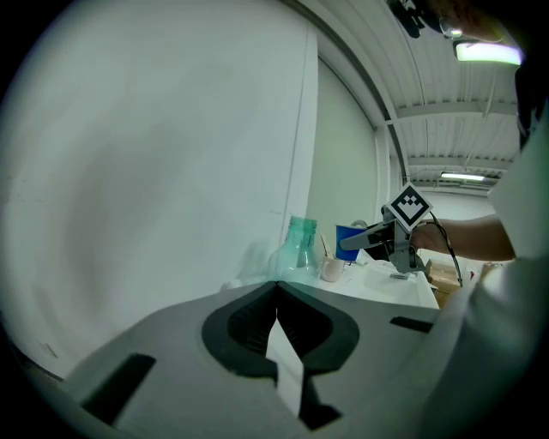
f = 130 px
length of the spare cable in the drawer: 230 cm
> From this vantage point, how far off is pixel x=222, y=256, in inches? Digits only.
11.9
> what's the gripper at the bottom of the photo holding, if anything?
nothing, it's empty
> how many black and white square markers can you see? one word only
one
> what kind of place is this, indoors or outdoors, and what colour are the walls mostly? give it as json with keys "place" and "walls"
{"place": "indoors", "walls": "white"}
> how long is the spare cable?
230 cm
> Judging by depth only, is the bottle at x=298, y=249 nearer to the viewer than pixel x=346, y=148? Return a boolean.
true
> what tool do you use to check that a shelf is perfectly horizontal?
a spirit level
